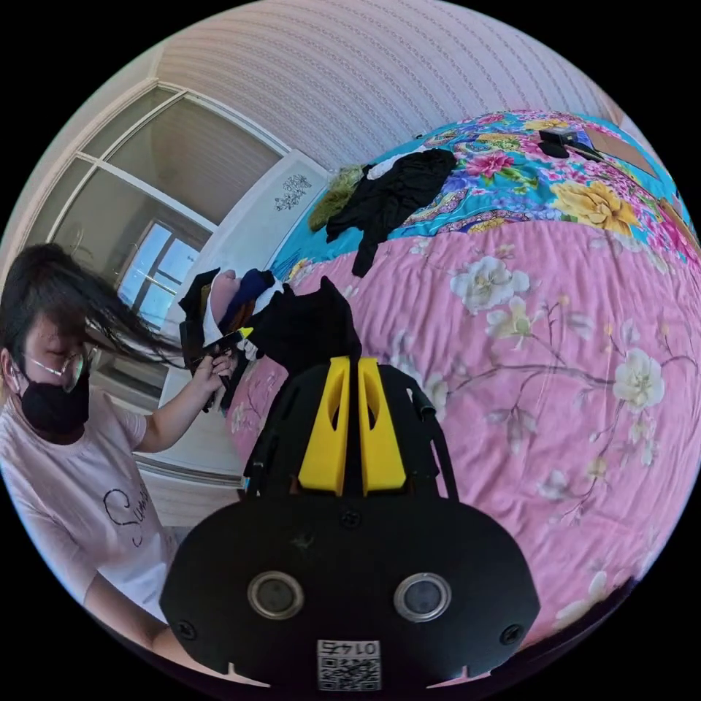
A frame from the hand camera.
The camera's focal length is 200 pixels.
Question: Where along the depth axis is pixel column 470, row 391, counting from the camera?
Answer: Its depth is about 0.263 meters.

Question: So how much further back is pixel column 376, row 247 than pixel column 404, row 339, then?
Answer: Close to 0.176 meters.

Question: So how far away from us is pixel column 440, row 327 in this picture?
Answer: Depth: 0.330 meters.

Question: Pixel column 478, row 268 — depth?
Answer: 0.308 meters.

Question: What depth would a depth sensor at the camera report for pixel column 246, row 276?
Answer: About 0.741 meters from the camera.

Question: What depth does the camera see pixel column 405, row 245 at?
Answer: Pixel column 405, row 245 sits about 0.475 meters away.

Question: Now find how far pixel column 246, row 276 is from pixel column 405, row 245.
Answer: Straight line: 0.636 meters.

